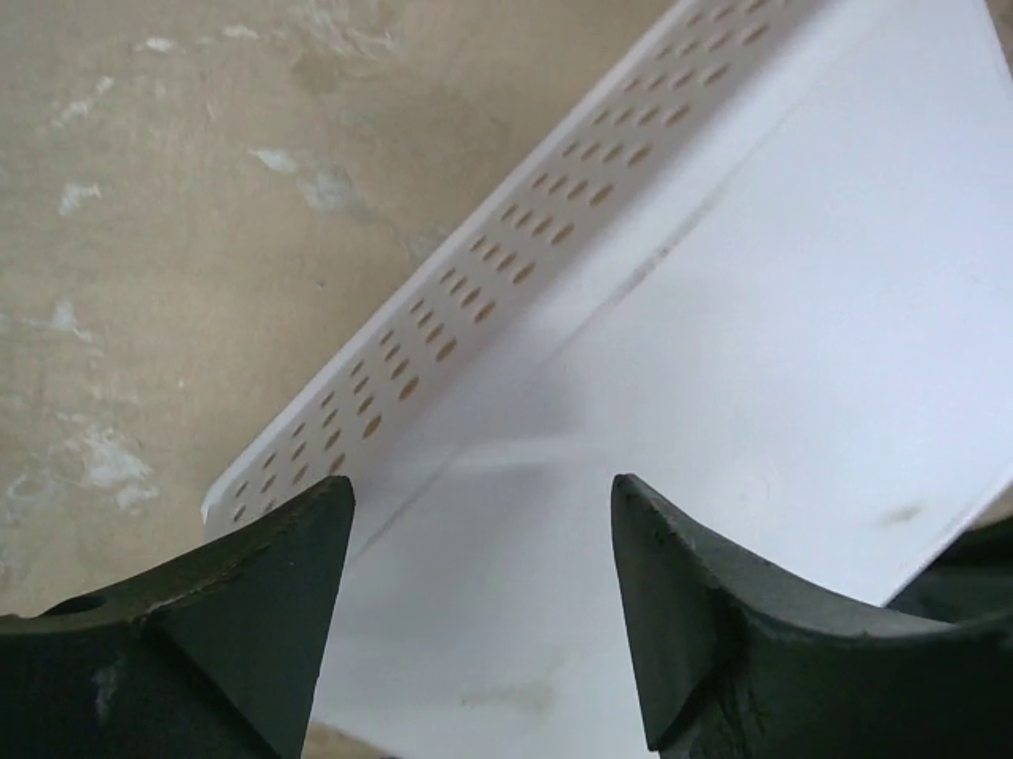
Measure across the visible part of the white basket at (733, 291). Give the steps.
Physical size ≈ 21.0 cm
Opposite edges: (486, 202), (891, 593)
Size in pixels = √((891 - 486)² + (593 - 202)²) = 563 px
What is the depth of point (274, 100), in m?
0.189
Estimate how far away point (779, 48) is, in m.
0.148
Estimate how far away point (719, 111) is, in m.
0.149
